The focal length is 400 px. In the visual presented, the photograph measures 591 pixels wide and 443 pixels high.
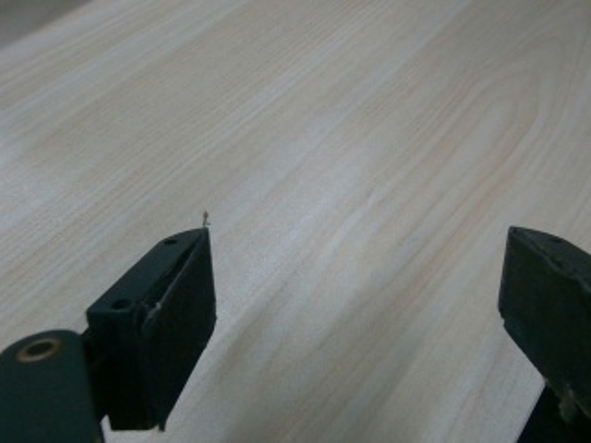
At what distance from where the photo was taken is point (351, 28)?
0.19 metres

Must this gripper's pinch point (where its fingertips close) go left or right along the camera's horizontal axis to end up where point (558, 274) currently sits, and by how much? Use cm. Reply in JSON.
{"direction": "right", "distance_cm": 3.0}

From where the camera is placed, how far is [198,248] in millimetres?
88

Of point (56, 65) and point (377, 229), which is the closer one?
point (377, 229)

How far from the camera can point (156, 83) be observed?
6.74 inches

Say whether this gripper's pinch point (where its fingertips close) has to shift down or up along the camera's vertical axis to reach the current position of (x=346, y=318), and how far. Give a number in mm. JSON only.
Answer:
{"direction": "down", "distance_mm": 23}

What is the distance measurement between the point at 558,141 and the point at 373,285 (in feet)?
0.34

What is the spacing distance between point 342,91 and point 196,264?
11.4cm

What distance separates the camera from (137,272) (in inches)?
3.00

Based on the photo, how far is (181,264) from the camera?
81 millimetres

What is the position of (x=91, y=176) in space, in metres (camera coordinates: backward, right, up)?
(-0.151, -0.073, 0.016)

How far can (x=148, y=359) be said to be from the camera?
0.07 meters

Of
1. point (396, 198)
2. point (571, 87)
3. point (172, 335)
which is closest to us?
point (172, 335)

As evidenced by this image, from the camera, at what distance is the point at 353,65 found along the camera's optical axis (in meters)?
0.18

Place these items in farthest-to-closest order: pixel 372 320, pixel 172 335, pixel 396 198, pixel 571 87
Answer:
pixel 571 87, pixel 396 198, pixel 372 320, pixel 172 335

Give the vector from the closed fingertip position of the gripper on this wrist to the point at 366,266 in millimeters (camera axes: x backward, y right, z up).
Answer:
(-23, 6, -8)

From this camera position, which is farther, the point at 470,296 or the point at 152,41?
the point at 152,41

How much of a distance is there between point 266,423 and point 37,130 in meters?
0.14

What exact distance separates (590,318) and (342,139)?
11.2 centimetres

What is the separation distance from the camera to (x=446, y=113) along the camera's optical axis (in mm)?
166

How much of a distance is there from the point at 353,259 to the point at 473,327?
0.147ft

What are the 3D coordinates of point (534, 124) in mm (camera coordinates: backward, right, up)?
(-164, 103, 42)

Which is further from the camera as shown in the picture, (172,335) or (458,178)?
(458,178)

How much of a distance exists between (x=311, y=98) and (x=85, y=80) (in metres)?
0.09

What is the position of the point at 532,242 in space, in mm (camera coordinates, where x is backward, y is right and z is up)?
(-79, 49, -4)

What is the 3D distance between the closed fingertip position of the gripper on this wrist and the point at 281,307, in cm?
3.4

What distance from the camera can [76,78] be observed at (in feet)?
0.56
